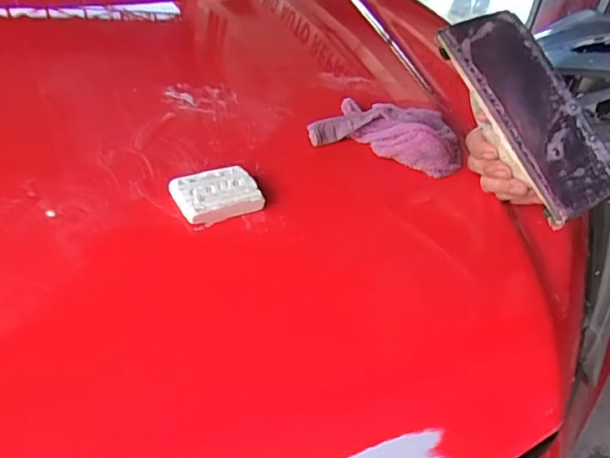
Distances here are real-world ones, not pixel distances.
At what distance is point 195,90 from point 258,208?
0.635 ft

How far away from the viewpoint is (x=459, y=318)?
1.894 feet

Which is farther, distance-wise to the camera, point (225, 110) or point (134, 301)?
point (225, 110)

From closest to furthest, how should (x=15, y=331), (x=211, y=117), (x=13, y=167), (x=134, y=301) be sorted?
(x=15, y=331), (x=134, y=301), (x=13, y=167), (x=211, y=117)

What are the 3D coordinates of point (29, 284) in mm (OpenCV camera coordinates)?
(-199, 42, 370)

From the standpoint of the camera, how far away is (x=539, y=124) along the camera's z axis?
0.486 metres

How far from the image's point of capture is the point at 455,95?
1018 mm

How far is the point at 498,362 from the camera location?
57.8cm

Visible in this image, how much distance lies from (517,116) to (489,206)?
0.117 m

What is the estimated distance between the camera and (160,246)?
0.420m

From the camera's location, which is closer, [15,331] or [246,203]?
[15,331]

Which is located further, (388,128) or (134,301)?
(388,128)

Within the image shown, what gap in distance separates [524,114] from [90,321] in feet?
1.416

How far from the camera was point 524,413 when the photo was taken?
57.0cm

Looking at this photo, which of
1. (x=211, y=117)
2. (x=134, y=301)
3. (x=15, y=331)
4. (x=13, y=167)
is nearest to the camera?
(x=15, y=331)

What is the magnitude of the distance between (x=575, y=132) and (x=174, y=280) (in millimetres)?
403

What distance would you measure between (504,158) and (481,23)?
0.450 ft

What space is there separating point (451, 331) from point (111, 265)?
0.385 metres

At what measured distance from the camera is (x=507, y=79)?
500mm

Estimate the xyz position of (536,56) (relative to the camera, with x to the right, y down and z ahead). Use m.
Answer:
(0.238, -0.174, 0.520)

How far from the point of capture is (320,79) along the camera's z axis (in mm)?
655

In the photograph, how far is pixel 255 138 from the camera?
53.2 cm

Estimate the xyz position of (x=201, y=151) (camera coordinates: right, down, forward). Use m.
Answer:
(-0.100, -0.074, 0.506)
